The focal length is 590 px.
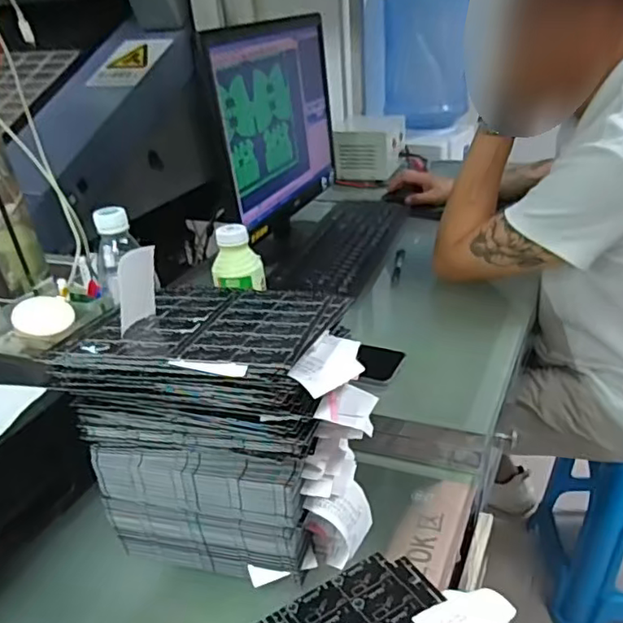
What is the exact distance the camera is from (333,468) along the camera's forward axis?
1.498ft

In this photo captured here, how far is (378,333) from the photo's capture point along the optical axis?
3.278 feet

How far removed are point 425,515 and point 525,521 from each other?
104.5 cm

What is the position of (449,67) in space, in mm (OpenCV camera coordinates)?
(387, -659, 1755)

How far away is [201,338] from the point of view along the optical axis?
1.415 feet

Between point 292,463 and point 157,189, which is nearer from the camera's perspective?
point 292,463

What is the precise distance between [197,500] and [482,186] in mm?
672

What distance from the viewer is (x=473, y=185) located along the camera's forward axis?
0.926 meters

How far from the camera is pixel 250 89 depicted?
97.9cm

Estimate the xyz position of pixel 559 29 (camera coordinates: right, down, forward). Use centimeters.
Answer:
(34.8, -38.3, 88.5)

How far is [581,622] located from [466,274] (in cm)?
80.8

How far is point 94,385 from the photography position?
419 mm

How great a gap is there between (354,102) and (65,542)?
1.414m

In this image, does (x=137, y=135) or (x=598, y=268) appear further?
(x=137, y=135)

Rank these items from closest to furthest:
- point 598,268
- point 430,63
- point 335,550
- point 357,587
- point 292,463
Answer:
point 357,587 < point 292,463 < point 335,550 < point 598,268 < point 430,63

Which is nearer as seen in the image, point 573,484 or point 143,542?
point 143,542

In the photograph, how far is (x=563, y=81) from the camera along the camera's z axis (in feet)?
3.007

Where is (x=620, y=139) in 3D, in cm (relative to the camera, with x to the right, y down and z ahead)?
(37.8, -20.4, 75.0)

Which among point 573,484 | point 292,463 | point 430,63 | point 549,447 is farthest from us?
point 430,63

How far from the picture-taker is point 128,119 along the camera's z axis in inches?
55.10

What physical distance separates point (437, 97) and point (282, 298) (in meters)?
1.478

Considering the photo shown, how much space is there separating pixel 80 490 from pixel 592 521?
3.099ft

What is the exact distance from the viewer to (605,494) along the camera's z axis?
103.1cm
